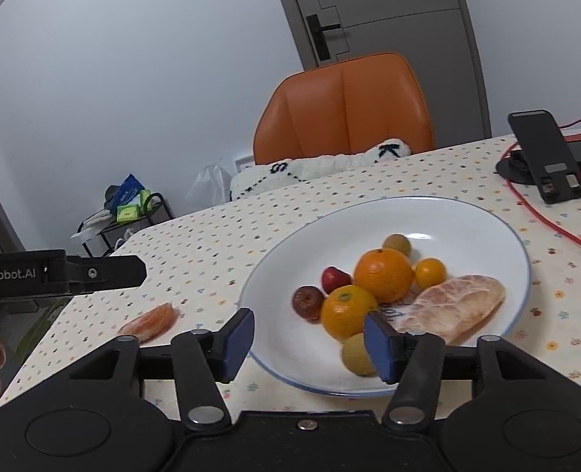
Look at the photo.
Compute the depth of the surface at (312, 235) in camera coordinates.
A: 8 ft
B: 2 ft
C: 4 ft
D: 1 ft
Answer: D
between the surface at (460, 33) and the surface at (285, 205) which is further from camera
A: the surface at (460, 33)
B: the surface at (285, 205)
Answer: A
From where this photo was taken, how far away is the surface at (506, 90)?
A: 4 ft
B: 35 ft
C: 8 ft
D: 17 ft
Answer: A
How far is the surface at (484, 124) from where the picture was taken? Use feet. Round it.
Answer: 5 ft.
Of the two, the surface at (95, 239) and the surface at (447, 262), which one is farther back?
A: the surface at (447, 262)
B: the surface at (95, 239)
Answer: B
how far apart the surface at (95, 239) and the surface at (460, 33)
A: 3 ft
B: 13 ft
C: 8 ft
D: 5 ft
Answer: C
